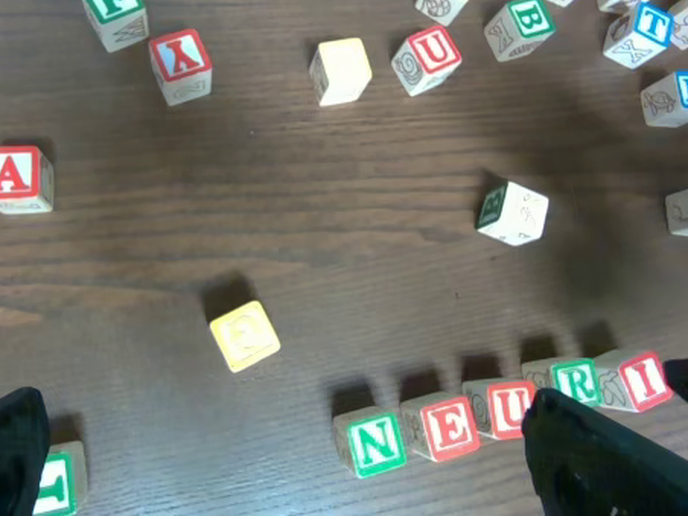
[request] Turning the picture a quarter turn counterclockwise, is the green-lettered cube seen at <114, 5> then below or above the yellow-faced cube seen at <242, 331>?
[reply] below
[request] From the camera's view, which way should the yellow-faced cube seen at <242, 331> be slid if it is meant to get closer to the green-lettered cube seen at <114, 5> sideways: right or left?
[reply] left
